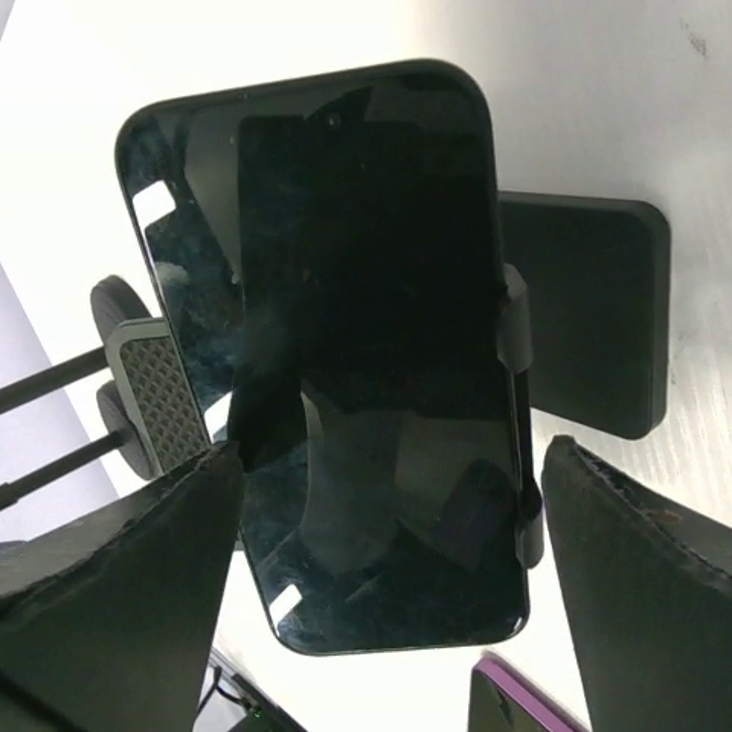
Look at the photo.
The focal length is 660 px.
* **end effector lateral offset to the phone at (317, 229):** Left 1.4cm.
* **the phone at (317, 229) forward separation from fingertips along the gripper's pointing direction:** 1.7cm.
